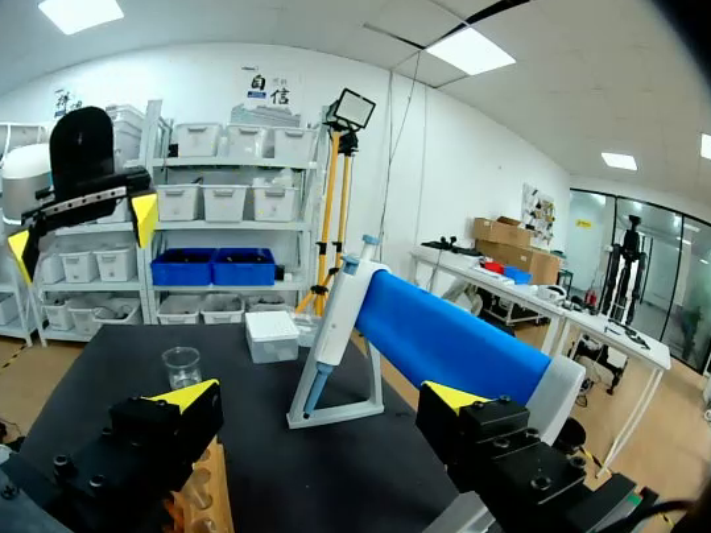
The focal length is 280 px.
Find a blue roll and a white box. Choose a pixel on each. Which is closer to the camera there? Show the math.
Blue roll: at (429, 338), depth ≈ 19.8 cm
White box: at (271, 329), depth ≈ 59.5 cm
Compare the depths: 19.8 < 59.5
Closer: blue roll
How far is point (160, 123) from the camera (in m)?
1.444
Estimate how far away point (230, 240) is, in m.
2.229
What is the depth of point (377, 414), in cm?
43.8
